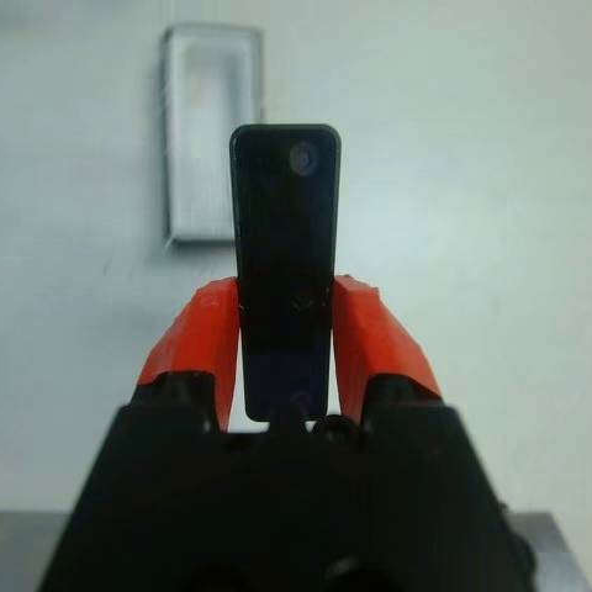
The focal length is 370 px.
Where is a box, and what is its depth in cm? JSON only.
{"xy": [210, 137], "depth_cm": 17.9}
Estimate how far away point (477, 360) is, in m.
0.21
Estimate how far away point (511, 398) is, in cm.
21.7
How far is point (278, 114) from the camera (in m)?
0.20
